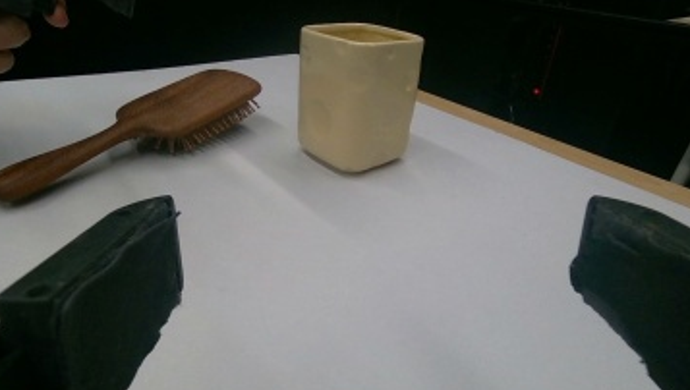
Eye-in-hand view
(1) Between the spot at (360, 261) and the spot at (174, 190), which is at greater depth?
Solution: The spot at (174, 190)
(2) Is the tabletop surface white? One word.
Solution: Yes
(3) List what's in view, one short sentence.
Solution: A hairbrush, a squarish container, a table with a white top, two dark gripper fingers, part of a hand and a small red light in the background.
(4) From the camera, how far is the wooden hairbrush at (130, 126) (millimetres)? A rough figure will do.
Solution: Around 336 millimeters
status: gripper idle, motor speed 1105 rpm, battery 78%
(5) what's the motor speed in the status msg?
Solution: 1105 rpm
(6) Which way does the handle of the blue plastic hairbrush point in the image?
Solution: The hairbrush is brown wood, not blue plastic, and its handle points to the lower left.
